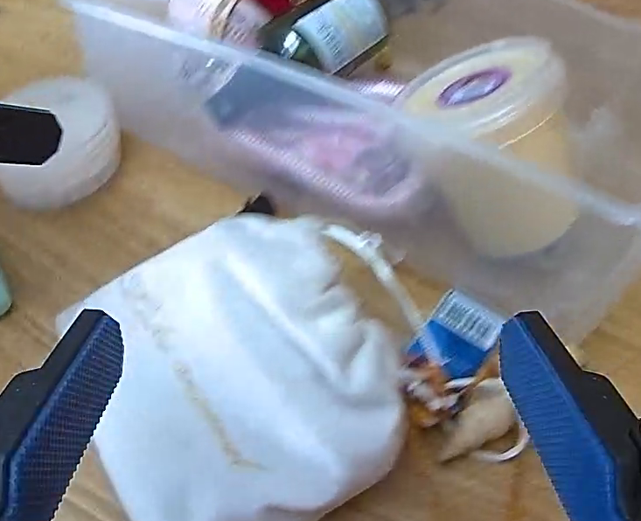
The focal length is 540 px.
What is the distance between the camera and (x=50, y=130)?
0.16 metres

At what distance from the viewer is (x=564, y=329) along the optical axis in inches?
7.67

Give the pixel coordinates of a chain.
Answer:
(457, 385)

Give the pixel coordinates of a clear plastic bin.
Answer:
[623, 157]

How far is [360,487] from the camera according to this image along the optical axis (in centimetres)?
14.3

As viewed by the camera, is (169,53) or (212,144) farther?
(212,144)

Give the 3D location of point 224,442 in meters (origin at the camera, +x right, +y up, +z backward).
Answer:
(-0.026, -0.052, -0.145)

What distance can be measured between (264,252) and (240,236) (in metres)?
0.01

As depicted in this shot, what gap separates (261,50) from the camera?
23.2 cm

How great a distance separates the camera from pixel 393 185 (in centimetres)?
18.8

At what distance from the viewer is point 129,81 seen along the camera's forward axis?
220 mm

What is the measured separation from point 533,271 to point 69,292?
17.4 cm

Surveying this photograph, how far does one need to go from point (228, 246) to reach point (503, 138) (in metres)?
0.09

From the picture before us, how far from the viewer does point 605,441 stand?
2.81 inches

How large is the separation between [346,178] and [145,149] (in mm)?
110

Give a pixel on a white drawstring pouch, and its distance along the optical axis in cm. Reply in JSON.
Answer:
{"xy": [256, 385], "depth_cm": 14.3}

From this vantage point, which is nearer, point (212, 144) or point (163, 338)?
point (163, 338)

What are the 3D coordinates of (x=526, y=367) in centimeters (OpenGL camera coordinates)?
(4.0, -2.2, -10.0)

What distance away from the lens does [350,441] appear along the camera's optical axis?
138 millimetres

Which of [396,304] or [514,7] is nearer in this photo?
[396,304]
